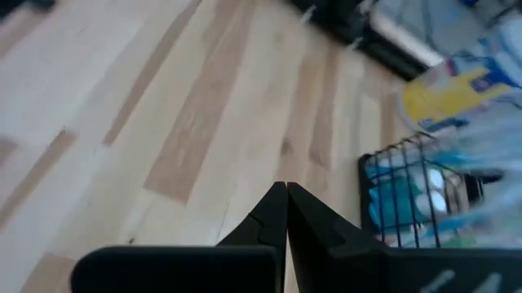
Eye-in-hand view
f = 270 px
### Which side would I find the caddy at (408, 195) on relative to my fingers, left or right?
A) right
B) left
A

### What is the depth gap between the gripper fingertips and the caddy at (408, 195), along the approach direction only?
A) 177 millimetres
B) 93 millimetres
A

